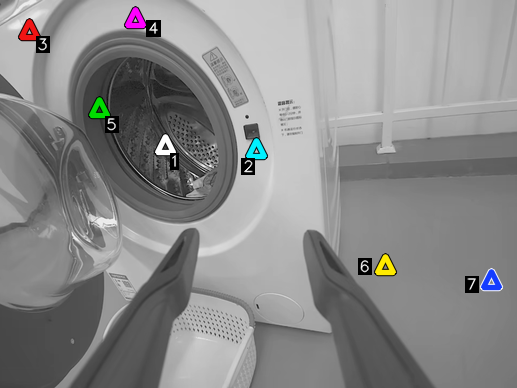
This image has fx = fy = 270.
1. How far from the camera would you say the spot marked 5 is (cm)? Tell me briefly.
47.0 centimeters, roughly.
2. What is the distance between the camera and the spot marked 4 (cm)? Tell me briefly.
Looks like 33.3 centimeters.
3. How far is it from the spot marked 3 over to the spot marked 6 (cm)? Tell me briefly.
Best guess: 86.7 centimeters.
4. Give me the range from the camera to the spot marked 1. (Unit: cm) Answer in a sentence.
I'd estimate 74.9 centimeters.
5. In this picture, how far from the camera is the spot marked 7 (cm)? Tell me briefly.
Roughly 59.7 centimeters.
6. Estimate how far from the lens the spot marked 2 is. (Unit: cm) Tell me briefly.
38.6 centimeters or so.
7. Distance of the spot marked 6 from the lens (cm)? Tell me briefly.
Around 69.3 centimeters.
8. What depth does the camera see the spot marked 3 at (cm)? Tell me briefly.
Looks like 36.0 centimeters.
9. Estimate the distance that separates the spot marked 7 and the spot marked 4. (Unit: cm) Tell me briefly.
Roughly 84.9 centimeters.
